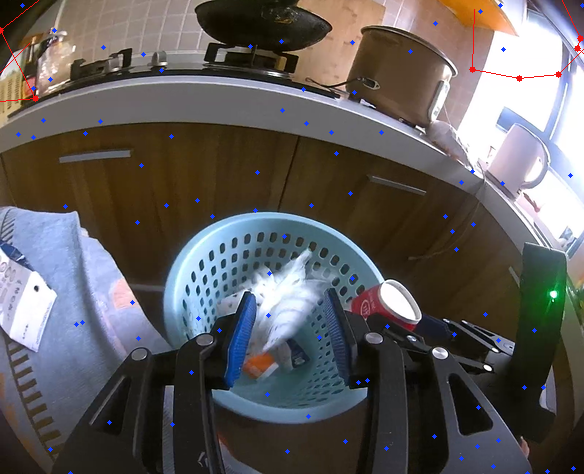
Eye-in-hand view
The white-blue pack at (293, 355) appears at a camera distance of 0.38 metres.
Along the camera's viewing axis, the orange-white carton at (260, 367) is 0.36 metres out.
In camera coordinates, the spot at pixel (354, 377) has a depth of 0.07 metres.
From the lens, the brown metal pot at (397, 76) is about 0.37 metres away.
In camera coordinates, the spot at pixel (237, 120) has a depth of 0.23 metres.
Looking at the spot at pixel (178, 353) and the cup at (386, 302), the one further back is the cup at (386, 302).
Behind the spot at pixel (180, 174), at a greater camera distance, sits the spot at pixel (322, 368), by 0.05 metres.
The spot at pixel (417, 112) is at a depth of 0.41 metres.
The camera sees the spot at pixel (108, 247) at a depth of 0.33 metres.
